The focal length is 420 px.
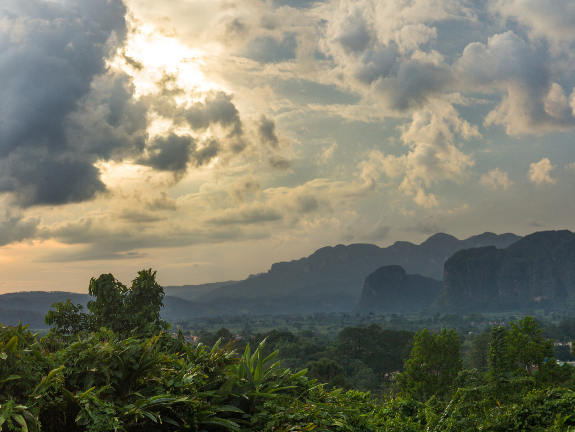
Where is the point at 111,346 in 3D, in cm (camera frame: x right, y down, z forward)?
(-226, 167, 553)

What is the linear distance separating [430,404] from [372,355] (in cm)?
5595

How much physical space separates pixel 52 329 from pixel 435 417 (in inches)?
393

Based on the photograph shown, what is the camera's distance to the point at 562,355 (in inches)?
2632

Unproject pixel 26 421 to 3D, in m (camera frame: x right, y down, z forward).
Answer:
(-2.75, 2.17, 4.57)

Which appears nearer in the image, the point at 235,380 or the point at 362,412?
the point at 235,380

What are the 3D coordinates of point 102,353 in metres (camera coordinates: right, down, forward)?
(-2.35, 1.75, 5.47)

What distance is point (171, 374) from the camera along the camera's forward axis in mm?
5603

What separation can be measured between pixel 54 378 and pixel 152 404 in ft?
3.93

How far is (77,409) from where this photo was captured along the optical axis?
5.02 m

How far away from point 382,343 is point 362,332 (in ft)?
11.3

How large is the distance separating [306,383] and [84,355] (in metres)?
3.22

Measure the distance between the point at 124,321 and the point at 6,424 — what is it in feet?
25.3

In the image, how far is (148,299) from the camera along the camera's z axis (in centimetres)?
1207

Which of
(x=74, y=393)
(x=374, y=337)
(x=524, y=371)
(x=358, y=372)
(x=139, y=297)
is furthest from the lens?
(x=374, y=337)

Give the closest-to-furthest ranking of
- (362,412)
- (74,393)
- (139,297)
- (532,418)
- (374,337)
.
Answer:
(74,393)
(362,412)
(532,418)
(139,297)
(374,337)

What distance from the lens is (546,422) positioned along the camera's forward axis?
8.56 m

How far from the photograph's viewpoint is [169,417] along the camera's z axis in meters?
5.10

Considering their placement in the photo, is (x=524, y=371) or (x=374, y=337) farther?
(x=374, y=337)

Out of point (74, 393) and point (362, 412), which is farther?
point (362, 412)

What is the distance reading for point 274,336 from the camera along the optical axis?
67.0 metres

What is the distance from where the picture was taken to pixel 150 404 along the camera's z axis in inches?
193

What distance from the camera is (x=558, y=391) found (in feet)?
30.2
